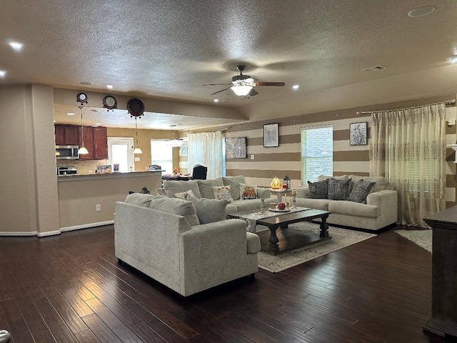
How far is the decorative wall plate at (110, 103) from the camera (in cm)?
649.6
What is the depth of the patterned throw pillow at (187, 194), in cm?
513.7
